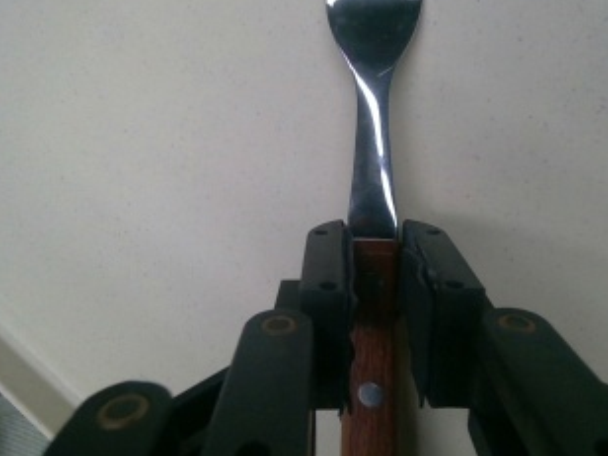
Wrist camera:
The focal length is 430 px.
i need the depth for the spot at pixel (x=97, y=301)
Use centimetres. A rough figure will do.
It's about 16 cm away.
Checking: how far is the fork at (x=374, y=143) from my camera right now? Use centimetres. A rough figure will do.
It's 10 cm away.
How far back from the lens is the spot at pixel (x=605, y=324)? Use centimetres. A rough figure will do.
Depth: 10 cm.
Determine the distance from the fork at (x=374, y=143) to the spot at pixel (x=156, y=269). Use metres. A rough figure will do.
Straight line: 0.09 m.
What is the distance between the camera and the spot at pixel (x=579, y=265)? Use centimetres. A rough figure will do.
Depth: 10 cm.
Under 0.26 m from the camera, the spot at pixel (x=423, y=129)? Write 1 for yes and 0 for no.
1
